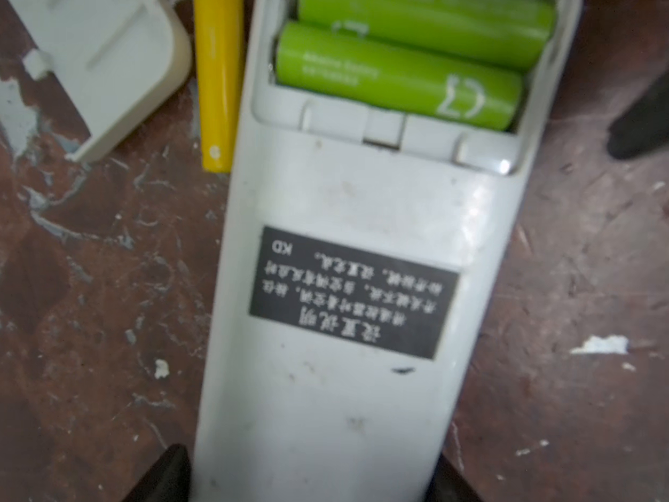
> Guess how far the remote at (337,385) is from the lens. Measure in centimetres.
7.2
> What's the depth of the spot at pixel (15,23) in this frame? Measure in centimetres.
8.7
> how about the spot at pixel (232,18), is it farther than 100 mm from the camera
No.
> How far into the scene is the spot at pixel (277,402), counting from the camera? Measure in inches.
2.9
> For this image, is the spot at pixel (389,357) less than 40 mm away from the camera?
No.
